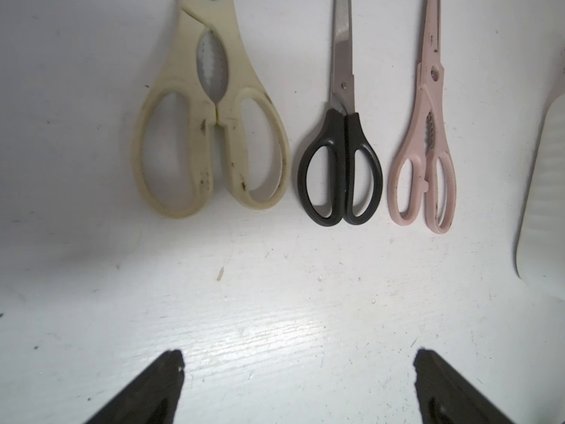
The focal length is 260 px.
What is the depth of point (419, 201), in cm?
21.5
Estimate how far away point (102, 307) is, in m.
0.13
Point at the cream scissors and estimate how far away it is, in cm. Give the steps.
Pixel: (205, 6)
Edges: (141, 107), (268, 94)
Apparent size = √((268 - 141)² + (107 - 94)²) = 128 px
True size ≈ 6.4 cm
Distance = focal length · true size / apparent size = 260 · 6.4 / 128 = 13.0 cm
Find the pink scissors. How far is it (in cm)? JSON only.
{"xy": [425, 148], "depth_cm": 22.1}
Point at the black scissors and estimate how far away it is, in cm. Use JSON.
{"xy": [341, 137], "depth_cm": 17.3}
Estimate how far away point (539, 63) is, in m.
0.30
